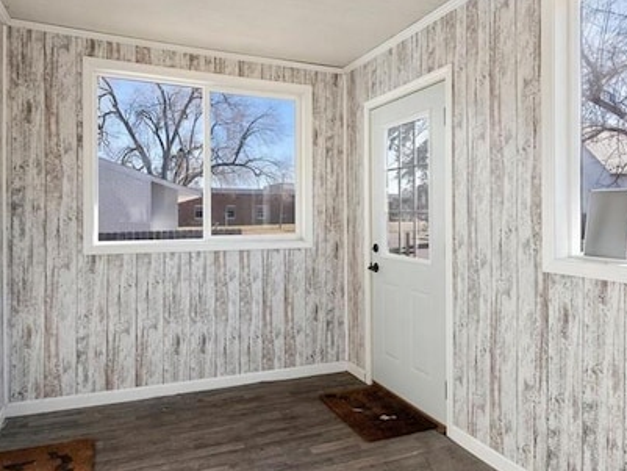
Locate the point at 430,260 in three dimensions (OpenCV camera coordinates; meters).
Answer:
(0.79, 0.17, 3.29)

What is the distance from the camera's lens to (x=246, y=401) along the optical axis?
366 centimetres

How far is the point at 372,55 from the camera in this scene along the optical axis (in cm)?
387

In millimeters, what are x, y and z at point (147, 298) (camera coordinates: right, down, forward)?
(-1215, 463, 3790)

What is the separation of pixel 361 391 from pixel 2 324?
248cm

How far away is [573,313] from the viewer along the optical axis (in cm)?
215

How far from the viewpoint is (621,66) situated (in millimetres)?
2067

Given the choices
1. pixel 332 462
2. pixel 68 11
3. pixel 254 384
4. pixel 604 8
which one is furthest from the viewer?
pixel 254 384

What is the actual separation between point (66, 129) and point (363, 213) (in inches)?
88.6

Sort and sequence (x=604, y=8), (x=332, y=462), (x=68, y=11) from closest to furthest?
(x=604, y=8), (x=332, y=462), (x=68, y=11)

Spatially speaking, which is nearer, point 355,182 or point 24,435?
point 24,435

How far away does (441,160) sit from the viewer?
3.15 metres

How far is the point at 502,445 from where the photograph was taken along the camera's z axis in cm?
257

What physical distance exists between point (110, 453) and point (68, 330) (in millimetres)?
1055

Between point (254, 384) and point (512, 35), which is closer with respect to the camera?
point (512, 35)

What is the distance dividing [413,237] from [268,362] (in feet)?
5.34

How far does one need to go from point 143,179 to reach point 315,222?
4.60ft

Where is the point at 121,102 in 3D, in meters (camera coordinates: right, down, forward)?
(-1.41, -0.98, 3.78)

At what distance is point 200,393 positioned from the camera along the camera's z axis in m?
3.85

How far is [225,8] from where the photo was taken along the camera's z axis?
10.2 feet

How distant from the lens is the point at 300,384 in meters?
4.02

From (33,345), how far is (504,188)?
3.22 meters

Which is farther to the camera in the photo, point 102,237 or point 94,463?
point 102,237
